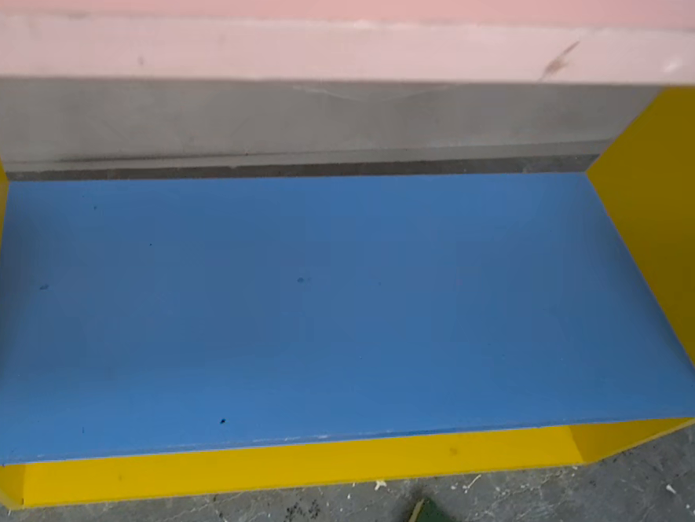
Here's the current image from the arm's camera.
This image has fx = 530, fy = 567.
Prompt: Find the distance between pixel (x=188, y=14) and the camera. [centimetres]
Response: 9.2 centimetres

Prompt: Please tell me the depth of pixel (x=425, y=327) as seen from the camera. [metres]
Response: 0.401 metres

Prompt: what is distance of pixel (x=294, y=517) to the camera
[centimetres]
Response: 43.6 centimetres

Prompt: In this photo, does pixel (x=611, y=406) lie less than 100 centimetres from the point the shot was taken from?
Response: yes

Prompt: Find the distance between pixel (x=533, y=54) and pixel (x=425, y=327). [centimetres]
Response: 29.1 centimetres

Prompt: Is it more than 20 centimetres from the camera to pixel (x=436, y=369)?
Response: yes

